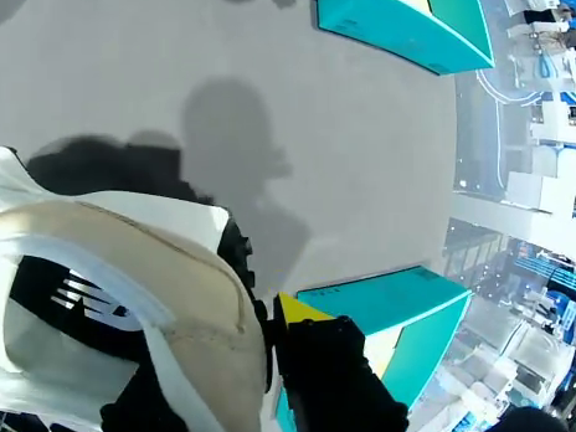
The spot at pixel (332, 211) is how far from the spot at pixel (273, 81)? (in cm)
=> 20.4
The spot at pixel (273, 81) or the spot at pixel (270, 268), farther from camera?
=> spot at pixel (270, 268)
Which would the camera see as farther away: the spot at pixel (248, 50) or the spot at pixel (332, 211)?
=> spot at pixel (332, 211)
